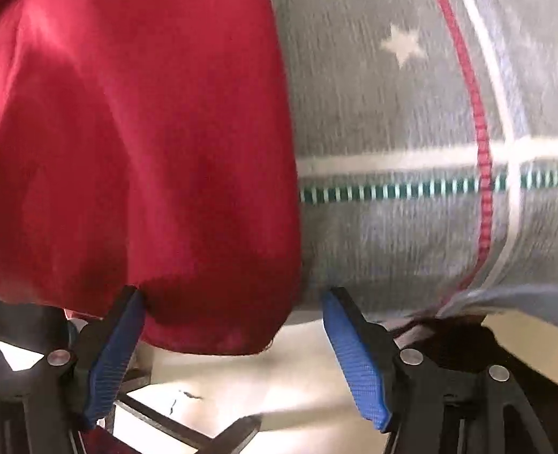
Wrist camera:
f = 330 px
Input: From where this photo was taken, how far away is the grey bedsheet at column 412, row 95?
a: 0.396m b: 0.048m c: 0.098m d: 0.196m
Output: c
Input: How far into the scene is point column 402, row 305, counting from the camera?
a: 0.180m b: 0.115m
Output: b
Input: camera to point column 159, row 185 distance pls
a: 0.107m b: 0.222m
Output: a
